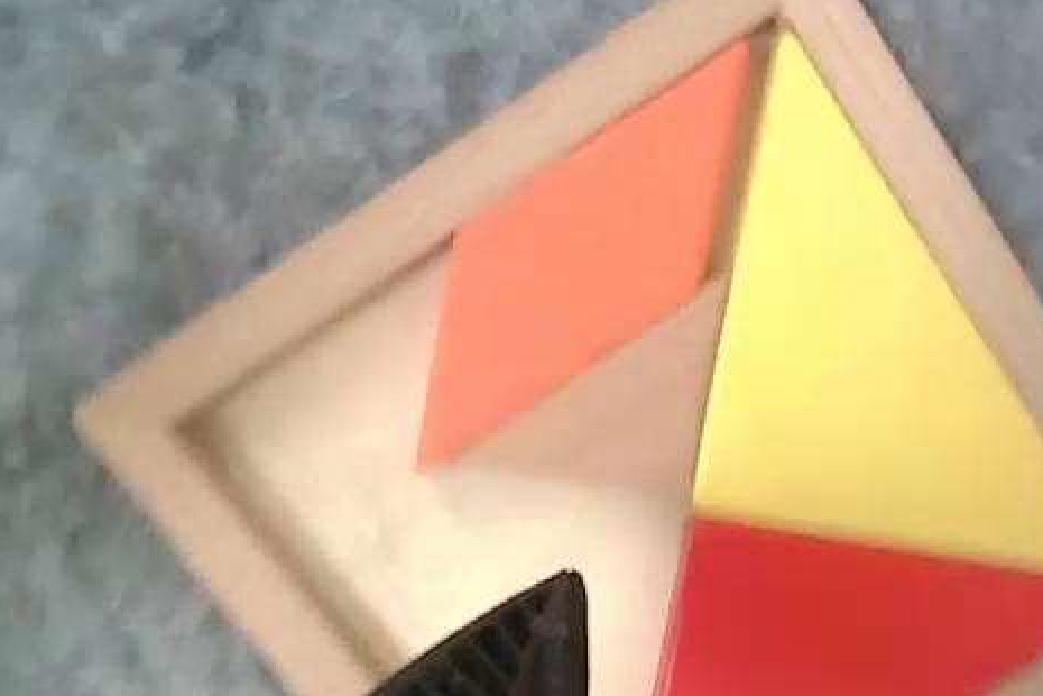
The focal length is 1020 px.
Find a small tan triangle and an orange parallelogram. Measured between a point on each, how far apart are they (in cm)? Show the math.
Small tan triangle: pixel (608, 414), depth: about 15.1 cm
Orange parallelogram: pixel (586, 245), depth: about 14.7 cm
Offset across the image: about 2.4 cm
Depth offset = 15.1 - 14.7 = 0.4 cm
Total distance = sqrt(offset across the image^2 + depth offset^2) = sqrt(2.4^2 + 0.4^2) = 2.4 cm
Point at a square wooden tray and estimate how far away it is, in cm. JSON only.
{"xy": [451, 198], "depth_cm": 14.5}
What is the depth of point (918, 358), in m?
0.150
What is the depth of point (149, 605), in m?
0.155
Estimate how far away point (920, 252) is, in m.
0.149
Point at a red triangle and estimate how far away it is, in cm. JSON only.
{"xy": [822, 674], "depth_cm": 15.4}
